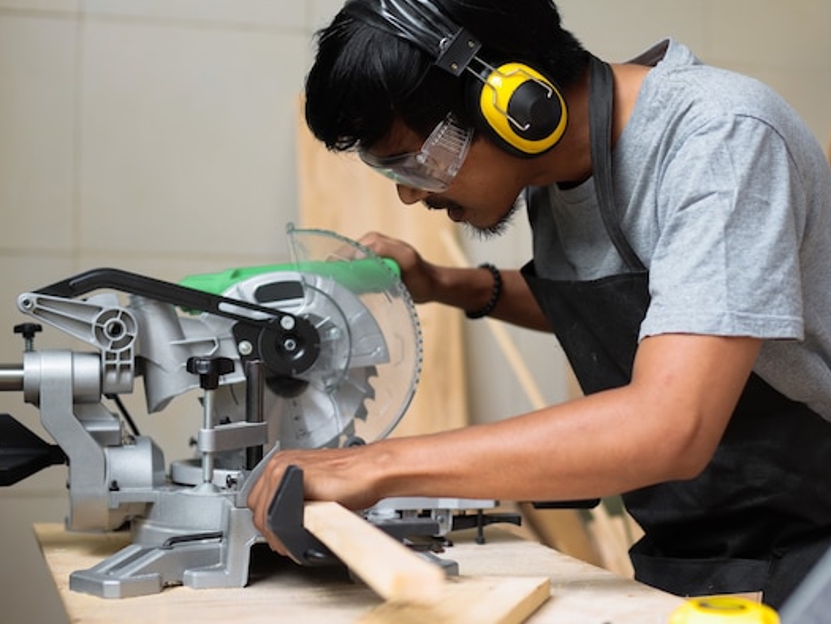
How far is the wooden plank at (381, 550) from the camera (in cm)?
109.0
